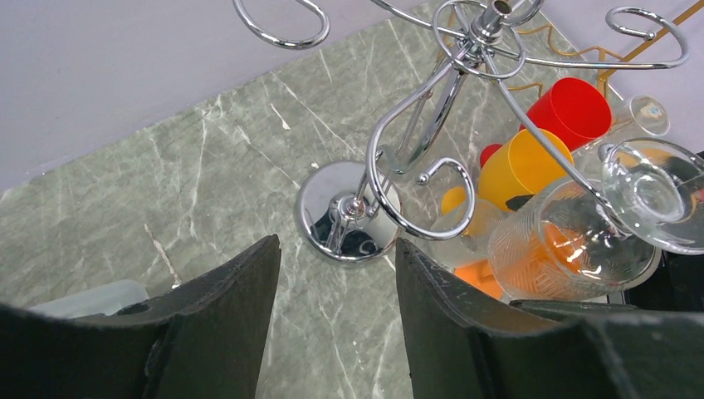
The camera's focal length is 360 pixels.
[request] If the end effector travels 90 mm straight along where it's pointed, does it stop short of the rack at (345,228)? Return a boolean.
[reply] true
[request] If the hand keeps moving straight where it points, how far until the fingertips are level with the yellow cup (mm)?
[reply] 234 mm
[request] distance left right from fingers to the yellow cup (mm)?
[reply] 217 mm to the right
